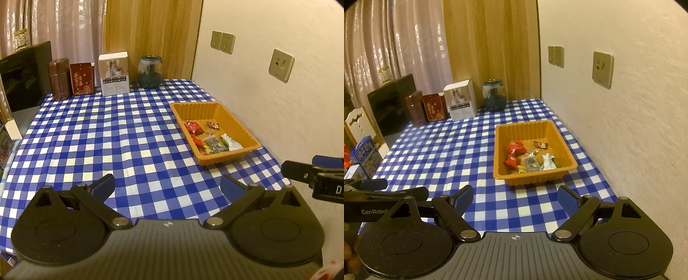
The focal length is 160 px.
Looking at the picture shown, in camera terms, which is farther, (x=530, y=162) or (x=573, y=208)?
(x=530, y=162)

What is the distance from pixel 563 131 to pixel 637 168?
377 mm

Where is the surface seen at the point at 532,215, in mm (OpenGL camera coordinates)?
(41, -159, -357)

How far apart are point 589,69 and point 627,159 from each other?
283 mm

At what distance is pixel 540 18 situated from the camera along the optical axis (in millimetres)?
646

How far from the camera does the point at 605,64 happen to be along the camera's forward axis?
32.0 centimetres

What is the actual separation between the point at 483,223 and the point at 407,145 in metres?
0.576

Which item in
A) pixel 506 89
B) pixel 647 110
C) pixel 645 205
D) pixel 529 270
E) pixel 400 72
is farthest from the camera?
pixel 400 72

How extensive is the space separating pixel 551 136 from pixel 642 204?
379 millimetres

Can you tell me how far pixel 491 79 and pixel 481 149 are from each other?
1.393 ft

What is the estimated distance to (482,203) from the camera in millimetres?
398

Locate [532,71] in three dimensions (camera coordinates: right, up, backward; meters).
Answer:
(0.103, 0.447, -0.855)

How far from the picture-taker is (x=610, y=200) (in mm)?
356

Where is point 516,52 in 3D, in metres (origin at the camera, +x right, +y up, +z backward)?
(0.007, 0.529, -0.778)

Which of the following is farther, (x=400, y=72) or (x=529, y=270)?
(x=400, y=72)

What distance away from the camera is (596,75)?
371 mm

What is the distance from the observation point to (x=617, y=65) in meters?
0.285

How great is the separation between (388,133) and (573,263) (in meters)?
1.392

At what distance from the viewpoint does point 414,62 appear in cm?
133.5

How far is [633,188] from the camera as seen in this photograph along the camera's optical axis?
0.977ft

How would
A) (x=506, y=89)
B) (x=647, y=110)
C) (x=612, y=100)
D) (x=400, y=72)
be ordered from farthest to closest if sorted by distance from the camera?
(x=400, y=72) > (x=506, y=89) > (x=612, y=100) > (x=647, y=110)

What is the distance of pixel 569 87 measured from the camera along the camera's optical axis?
1.871 ft

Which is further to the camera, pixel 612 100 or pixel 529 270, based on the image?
pixel 612 100
